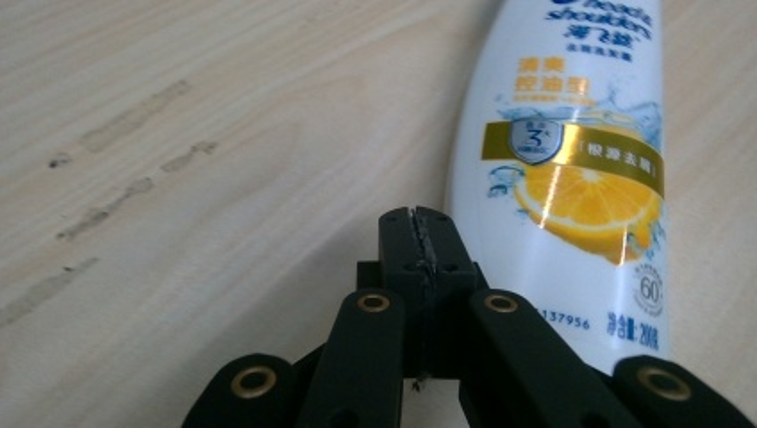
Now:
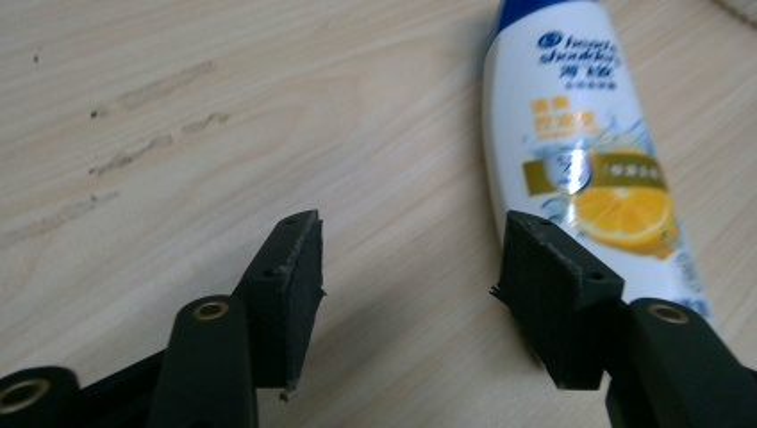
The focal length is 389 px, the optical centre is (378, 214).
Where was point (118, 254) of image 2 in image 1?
[108, 334]
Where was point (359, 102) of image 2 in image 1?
[366, 107]
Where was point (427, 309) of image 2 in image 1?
hidden
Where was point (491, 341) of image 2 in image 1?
hidden
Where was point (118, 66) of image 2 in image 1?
[75, 100]
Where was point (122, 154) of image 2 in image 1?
[94, 209]
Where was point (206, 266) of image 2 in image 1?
[215, 335]
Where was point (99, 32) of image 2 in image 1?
[45, 61]
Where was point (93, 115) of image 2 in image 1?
[53, 165]
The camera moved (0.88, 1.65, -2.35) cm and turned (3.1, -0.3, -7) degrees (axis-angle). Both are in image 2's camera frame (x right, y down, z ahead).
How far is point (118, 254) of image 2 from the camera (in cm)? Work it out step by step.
Match in image 1: (108, 334)
Lens distortion: small
Corrected for the turn = (108, 334) rotated by (-3.1, 0.3, 7) degrees = (93, 323)
Parallax in y = 323 - 254 = 69 px
Pixels from centre = 323 - 214 = 109 px
Depth = (focal length · move down - pixels from centre · move ahead) / parallax = (389 · 1.65 - 109 · (-2.35)) / 69 = (641.85 - (-256.15)) / 69 = 898 / 69 = 13.0 cm
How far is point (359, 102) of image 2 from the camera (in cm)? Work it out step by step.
Match in image 1: (366, 107)
Lens distortion: small
Corrected for the turn = (366, 107) rotated by (-3.1, 0.3, 7) degrees = (380, 129)
Parallax in y = 129 - 102 = 27 px
Pixels from centre = 129 - 214 = -85 px
Depth = (focal length · move down - pixels from centre · move ahead) / parallax = (389 · 1.65 - (-85) · (-2.35)) / 27 = (641.85 - 199.75) / 27 = 442.1 / 27 = 16.4 cm
